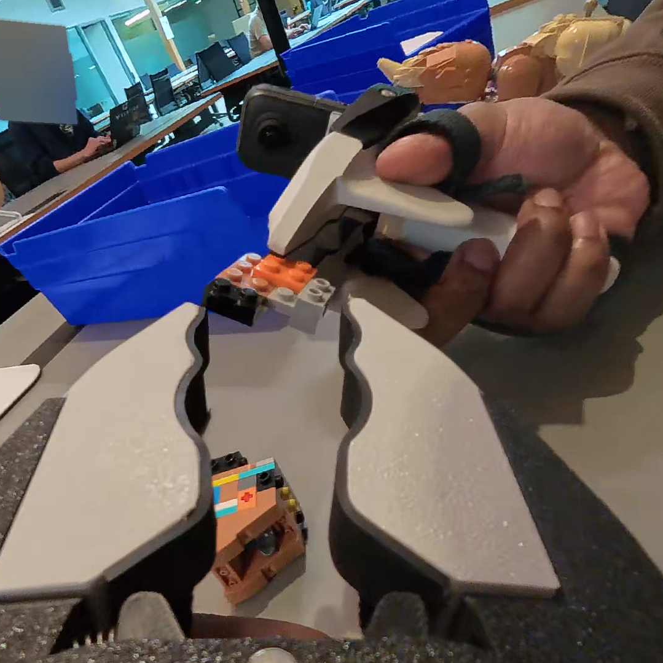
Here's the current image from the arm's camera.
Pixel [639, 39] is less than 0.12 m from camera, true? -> nope
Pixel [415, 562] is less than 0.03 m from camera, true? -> nope
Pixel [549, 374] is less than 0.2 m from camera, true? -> nope
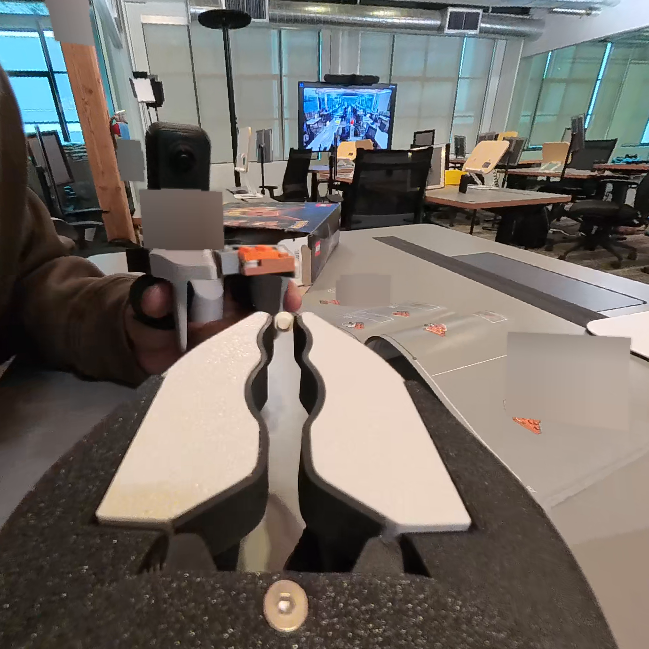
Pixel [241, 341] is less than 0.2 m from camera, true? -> yep
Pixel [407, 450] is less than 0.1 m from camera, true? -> yep
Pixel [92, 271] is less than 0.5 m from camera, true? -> yep
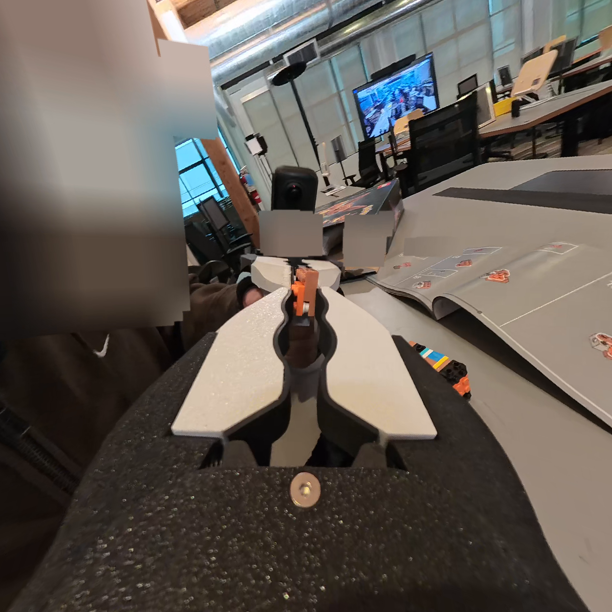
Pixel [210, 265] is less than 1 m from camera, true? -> yep
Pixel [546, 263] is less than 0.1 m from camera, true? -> nope
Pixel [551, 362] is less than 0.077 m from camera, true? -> nope
